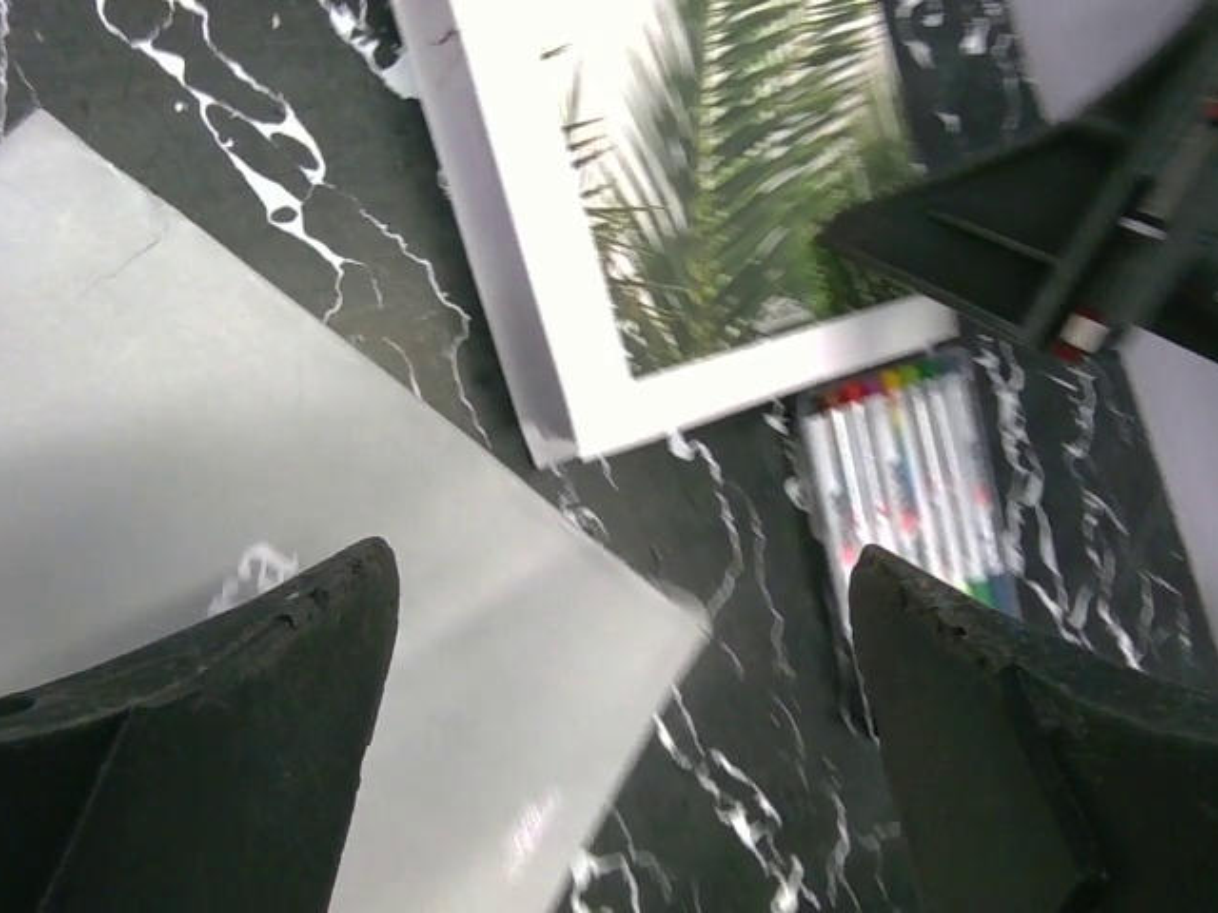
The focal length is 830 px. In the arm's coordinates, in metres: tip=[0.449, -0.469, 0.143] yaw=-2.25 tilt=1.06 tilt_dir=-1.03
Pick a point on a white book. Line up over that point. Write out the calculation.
White book: pixel (663, 141)
Spot straight below the gripper: (456, 550)
Gap right in the image ~ 0.058 m
Gap up in the image ~ 0.124 m
Image right, in the arm's axes = (cos(yaw), sin(yaw)) = (cos(-2.25), sin(-2.25)) = (-0.628, -0.778)
Image up, in the arm's axes = (-sin(yaw), cos(yaw)) = (0.778, -0.628)
Move = gap right * image right + gap up * image up = 0.058 * (-0.628, -0.778) + 0.124 * (0.778, -0.628) = (0.060, -0.123) m
New position = tip + move = (0.449, -0.469) + (0.060, -0.123) = (0.509, -0.592) m
Length of the move = sqrt(0.060**2 + (-0.123)**2) = 0.137 m
Lined up before moving (within 0.02 m)? 0.137 >= 0.02, so no
